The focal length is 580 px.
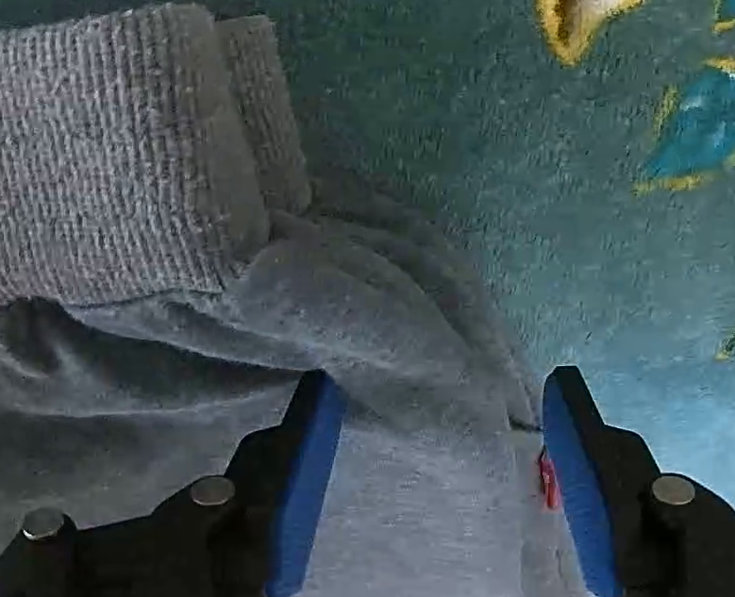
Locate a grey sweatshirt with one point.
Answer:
[159, 340]

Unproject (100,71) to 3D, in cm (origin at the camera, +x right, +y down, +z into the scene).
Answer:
(-4.4, -3.5, 8.1)

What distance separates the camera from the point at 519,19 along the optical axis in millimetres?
122

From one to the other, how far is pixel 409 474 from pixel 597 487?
0.076 metres

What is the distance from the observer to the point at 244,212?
0.331 ft

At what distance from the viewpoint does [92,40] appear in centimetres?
7.9

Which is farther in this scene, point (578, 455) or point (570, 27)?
point (570, 27)

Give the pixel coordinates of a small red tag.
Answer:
(546,476)

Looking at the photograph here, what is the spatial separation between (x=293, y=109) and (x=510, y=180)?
0.057 meters

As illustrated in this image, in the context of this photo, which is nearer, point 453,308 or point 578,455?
point 578,455

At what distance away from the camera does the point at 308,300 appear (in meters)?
0.109

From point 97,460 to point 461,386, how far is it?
0.318ft

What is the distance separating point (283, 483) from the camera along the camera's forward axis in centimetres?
8.6

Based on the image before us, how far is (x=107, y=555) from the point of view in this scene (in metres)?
0.074

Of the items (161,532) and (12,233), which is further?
(12,233)

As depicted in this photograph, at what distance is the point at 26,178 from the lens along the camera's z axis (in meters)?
0.089

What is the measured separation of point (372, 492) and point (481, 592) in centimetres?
6.5

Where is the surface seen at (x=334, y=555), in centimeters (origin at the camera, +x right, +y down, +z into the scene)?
(-1.2, 7.9, 16.5)

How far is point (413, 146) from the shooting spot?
0.131 meters
